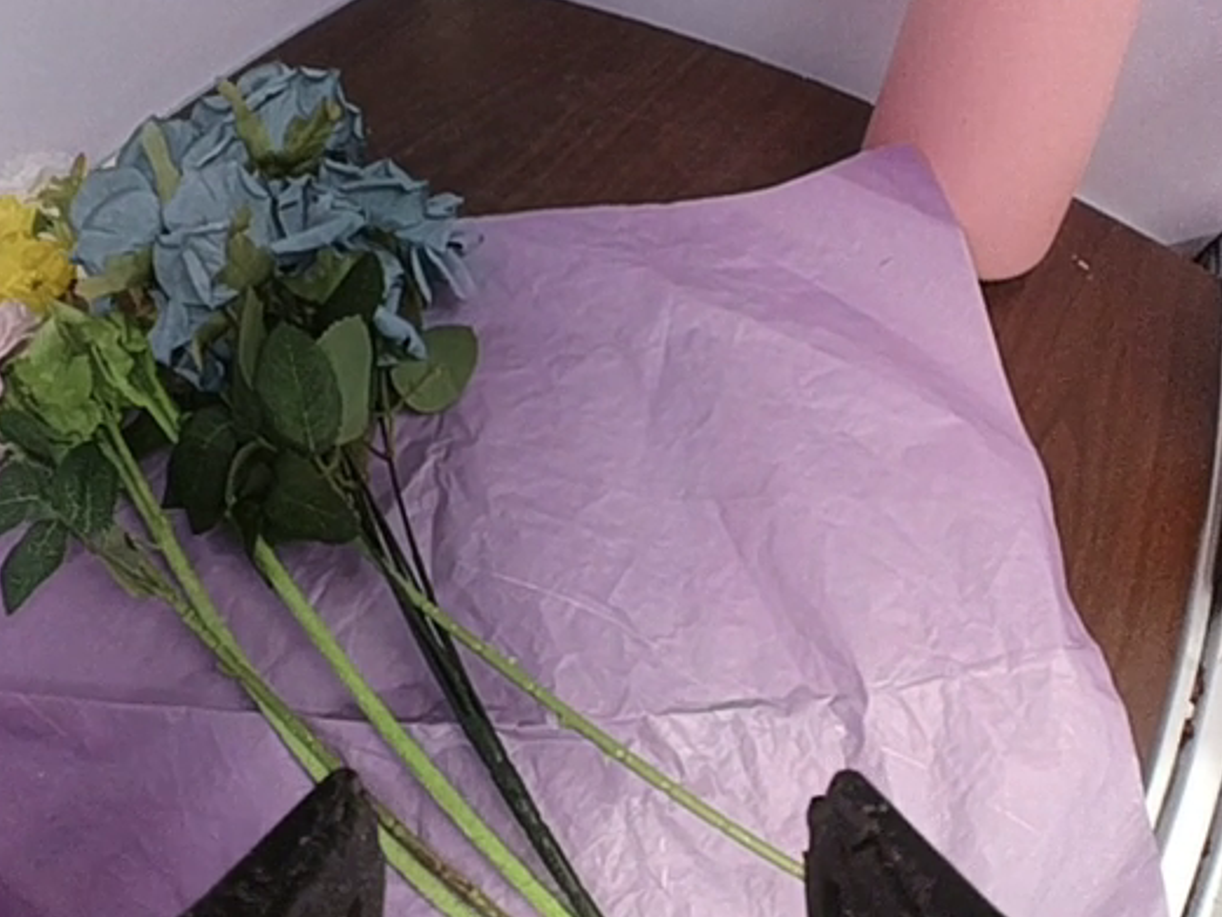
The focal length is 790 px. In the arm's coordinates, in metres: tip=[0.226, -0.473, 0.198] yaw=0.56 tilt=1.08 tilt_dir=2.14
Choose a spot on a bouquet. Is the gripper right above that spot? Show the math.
Bouquet: at (214, 299)
Spot straight below the gripper: (594, 883)
Error right in the image ≈ -0.150 m
Error up in the image ≈ 0.190 m
Image right, in the arm's axes = (cos(yaw), sin(yaw)) = (cos(0.56), sin(0.56)) = (0.847, 0.531)
Image up, in the arm's axes = (-sin(yaw), cos(yaw)) = (-0.531, 0.847)
Move = error right × image right + error up × image up = -0.150 × (0.847, 0.531) + 0.190 × (-0.531, 0.847) = (-0.228, 0.081) m
Goal = tip + move = (0.226, -0.473) + (-0.228, 0.081) = (-0.002, -0.392) m
Length of the move = √((-0.228)² + 0.081²) = 0.242 m
Lined up (within 0.02 m)? 0.242 ≥ 0.02, so no
